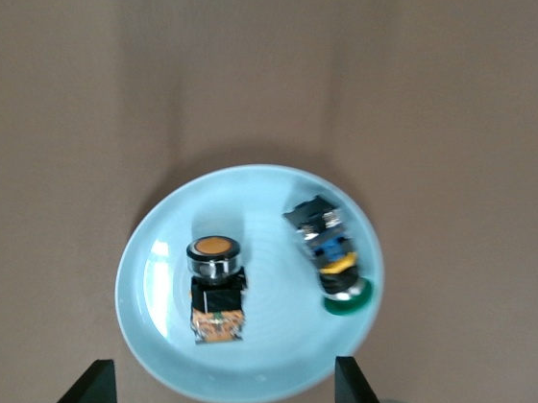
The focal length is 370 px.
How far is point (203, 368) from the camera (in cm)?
29.1
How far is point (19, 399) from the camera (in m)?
0.279
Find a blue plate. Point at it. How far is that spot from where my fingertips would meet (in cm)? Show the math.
Where the fingertips would meet: at (227, 365), depth ≈ 16.4 cm
Blue plate: at (147, 326), depth ≈ 27.0 cm
Ahead = object depth − fingertip depth = 27.0 − 16.4 = 10.6 cm
Right of the fingertips ≈ -6.5 cm
Down from the fingertips ≈ 1.2 cm
Straight-line distance = √(ahead² + right² + down²) = √(10.6² + (-6.5)² + 1.2²) = 12.5 cm
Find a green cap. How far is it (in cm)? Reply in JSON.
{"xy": [333, 262], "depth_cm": 23.7}
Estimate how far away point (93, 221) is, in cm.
24.3
